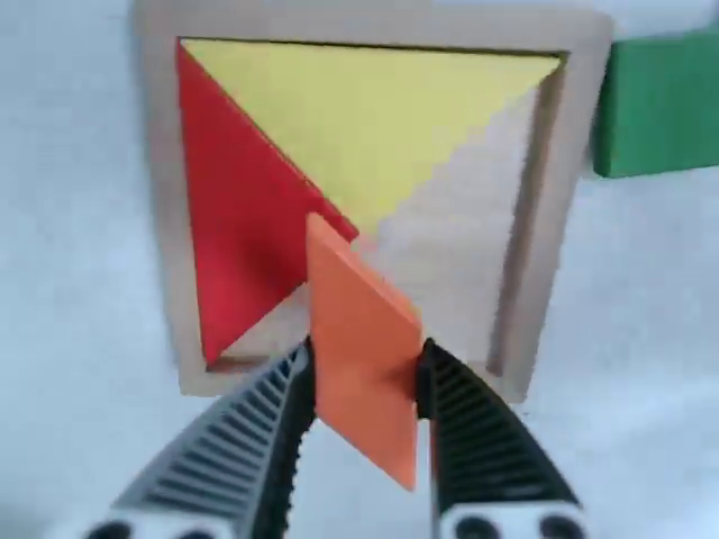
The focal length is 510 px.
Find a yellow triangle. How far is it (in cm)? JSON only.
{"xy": [371, 112], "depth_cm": 13.3}
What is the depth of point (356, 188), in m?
0.142
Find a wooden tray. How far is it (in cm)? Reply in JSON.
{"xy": [158, 225], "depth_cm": 15.4}
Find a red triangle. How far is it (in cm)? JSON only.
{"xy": [237, 236], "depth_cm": 14.9}
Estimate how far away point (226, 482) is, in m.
0.086
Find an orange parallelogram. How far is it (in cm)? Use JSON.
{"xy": [360, 316], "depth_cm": 11.9}
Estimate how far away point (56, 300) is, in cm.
17.1
